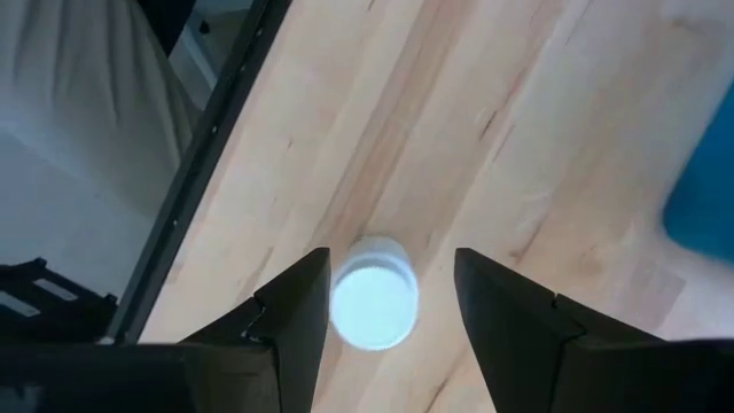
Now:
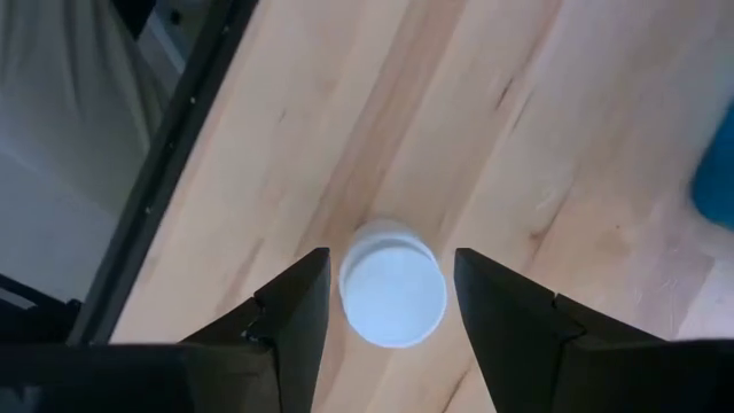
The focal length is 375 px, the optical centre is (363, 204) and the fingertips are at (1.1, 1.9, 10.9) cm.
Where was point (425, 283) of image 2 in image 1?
[399, 297]
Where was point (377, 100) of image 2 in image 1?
[373, 130]
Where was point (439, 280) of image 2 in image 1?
[413, 295]
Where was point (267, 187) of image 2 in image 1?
[276, 204]
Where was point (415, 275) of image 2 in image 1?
[392, 291]
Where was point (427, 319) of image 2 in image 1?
[400, 327]
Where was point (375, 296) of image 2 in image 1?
[360, 305]
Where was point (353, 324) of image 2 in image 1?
[339, 327]
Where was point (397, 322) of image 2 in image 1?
[375, 328]
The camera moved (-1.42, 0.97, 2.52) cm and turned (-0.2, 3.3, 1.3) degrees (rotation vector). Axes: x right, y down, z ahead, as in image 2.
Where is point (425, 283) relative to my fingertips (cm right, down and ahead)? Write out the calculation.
In image 1: (399, 297)
Lens distortion: small
Corrected for the turn = (399, 297) rotated by (0.2, -3.3, -1.3) degrees = (379, 295)
Shift in x = 379 − 425 = -46 px
Pixels from centre = 379 − 363 = 16 px
Depth = (focal length × move right − pixels from centre × move ahead) ÷ shift = (375 × (-1.42) − 16 × 2.52) ÷ (-46) = (-532.5 − 40.32) ÷ (-46) = -572.82 ÷ (-46) = 12.5 cm
Right of the camera = (x − centre x) × depth ÷ focal length = (425 − 363) × 12.5 ÷ 375 = 2.1 cm
Down from the camera = (y − centre y) × depth ÷ focal length = (283 − 204) × 12.5 ÷ 375 = 2.6 cm
From the fingertips = (right, down, depth) − fingertips = (2.1, 2.6, 12.5) − (1.1, 1.9, 10.9) = (1.0, 0.7, 1.6) cm
Between the fingers? maybe
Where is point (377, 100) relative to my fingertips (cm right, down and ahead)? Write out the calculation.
In image 1: (373, 130)
Lens distortion: small
Corrected for the turn = (373, 130) rotated by (0.2, -3.3, -1.3) degrees = (350, 129)
Shift in y = 129 − 100 = 29 px
Pixels from centre = 129 − 204 = -75 px
Depth = (focal length × move down − pixels from centre × move ahead) ÷ shift = (375 × 0.97 − (-75) × 2.52) ÷ 29 = (363.75 − (-189)) ÷ 29 = 552.75 ÷ 29 = 19.1 cm
Right of the camera = (x − centre x) × depth ÷ focal length = (377 − 363) × 19.1 ÷ 375 = 0.7 cm
Down from the camera = (y − centre y) × depth ÷ focal length = (100 − 204) × 19.1 ÷ 375 = -5.3 cm
From the fingertips = (right, down, depth) − fingertips = (0.7, -5.3, 19.1) − (1.1, 1.9, 10.9) = (-0.4, -7.2, 8.2) cm
Between the fingers? no
